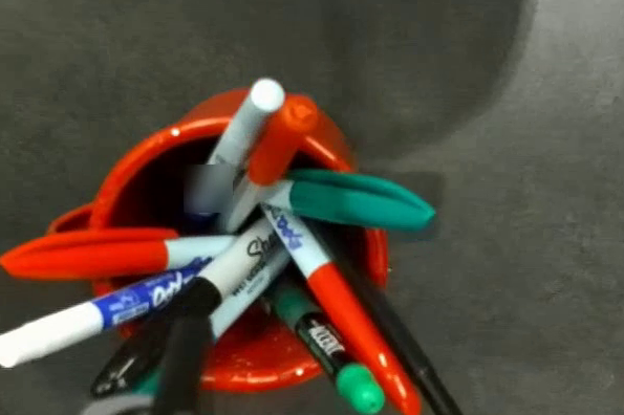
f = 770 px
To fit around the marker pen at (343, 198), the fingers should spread 1.4 centimeters.
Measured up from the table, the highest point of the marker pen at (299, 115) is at 11.5 centimeters.
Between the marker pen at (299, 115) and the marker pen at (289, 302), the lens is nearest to the marker pen at (299, 115).
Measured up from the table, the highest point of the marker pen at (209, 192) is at 11.3 centimeters.
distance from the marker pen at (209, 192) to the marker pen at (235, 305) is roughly 3.8 centimeters
